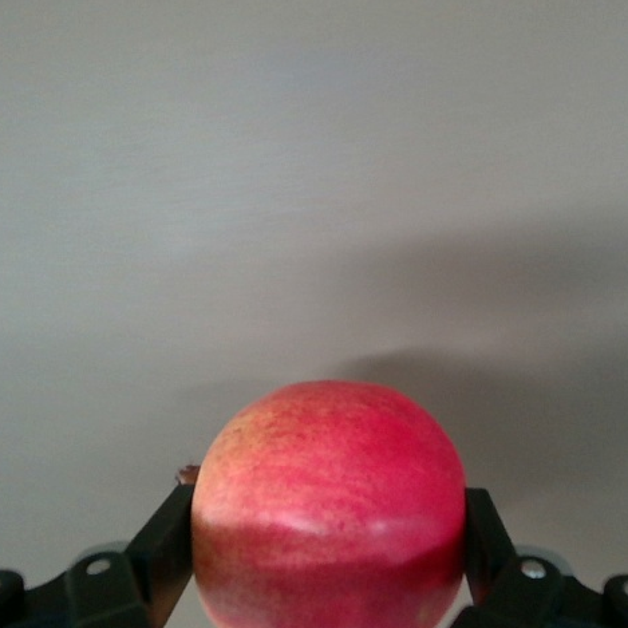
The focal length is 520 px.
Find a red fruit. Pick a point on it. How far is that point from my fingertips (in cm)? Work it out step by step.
Where the fingertips would meet: at (336, 506), depth ≈ 16.4 cm
Red fruit: at (330, 504), depth ≈ 11.8 cm
Forward = object depth − fingertip depth = 11.8 − 16.4 = -4.6 cm
Right of the fingertips ≈ 0.2 cm
Down from the fingertips ≈ -1.7 cm
Straight-line distance = √(forward² + right² + down²) = √((-4.6)² + 0.2² + (-1.7)²) = 4.9 cm
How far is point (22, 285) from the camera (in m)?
0.221
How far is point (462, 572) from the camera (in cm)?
13.5
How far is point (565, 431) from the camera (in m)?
0.222
